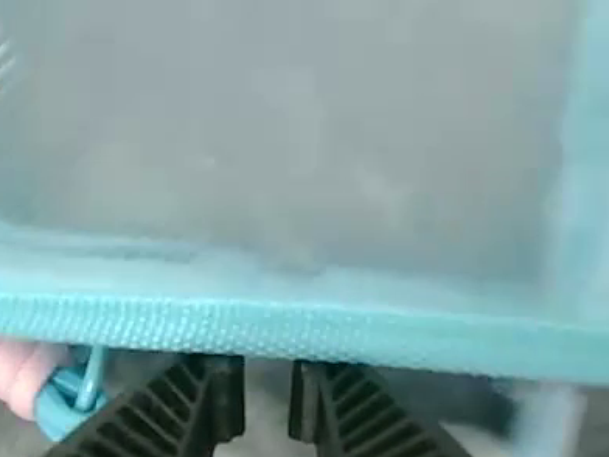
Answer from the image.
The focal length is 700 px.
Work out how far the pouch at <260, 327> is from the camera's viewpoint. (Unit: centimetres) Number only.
13.0
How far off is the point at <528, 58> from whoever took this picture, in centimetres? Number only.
14.2
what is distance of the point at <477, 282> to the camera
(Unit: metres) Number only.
0.150
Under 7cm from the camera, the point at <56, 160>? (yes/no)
no
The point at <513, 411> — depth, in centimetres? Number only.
15.2
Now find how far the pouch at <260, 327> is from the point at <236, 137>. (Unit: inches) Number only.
1.6
